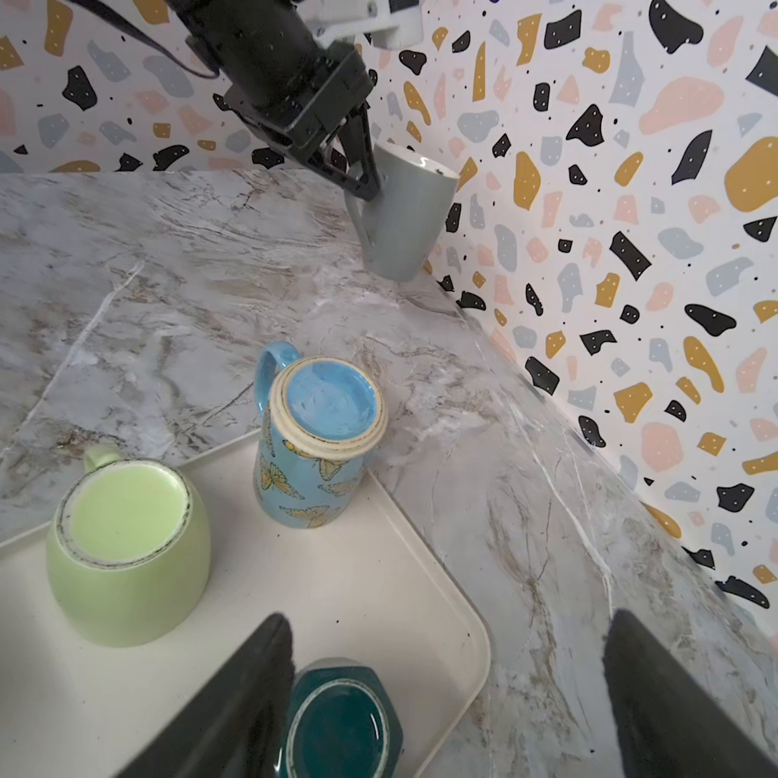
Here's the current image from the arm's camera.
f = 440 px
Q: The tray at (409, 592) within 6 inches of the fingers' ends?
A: nope
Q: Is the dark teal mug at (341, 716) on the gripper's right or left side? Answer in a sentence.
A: In this image, the dark teal mug at (341, 716) sits on the gripper's left.
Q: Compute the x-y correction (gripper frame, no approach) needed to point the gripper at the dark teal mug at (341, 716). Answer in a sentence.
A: To line the gripper up with the dark teal mug at (341, 716) in its own frame, it should move 0.050 meters to the left and 0.137 meters down.
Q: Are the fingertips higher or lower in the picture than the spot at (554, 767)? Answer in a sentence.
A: The fingertips are higher in the picture.
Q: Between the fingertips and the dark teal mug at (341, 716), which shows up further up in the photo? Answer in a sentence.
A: The fingertips are further up in the photo.
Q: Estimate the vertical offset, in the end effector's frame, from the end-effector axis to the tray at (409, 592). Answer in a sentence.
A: The TCP, moving up or down in the end effector's frame to center on the tray at (409, 592), needs to go 0.223 meters down.
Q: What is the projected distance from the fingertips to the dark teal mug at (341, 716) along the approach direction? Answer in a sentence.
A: Depth-wise, along the approach, the dark teal mug at (341, 716) lies in front of the fingers by 0.058 meters.
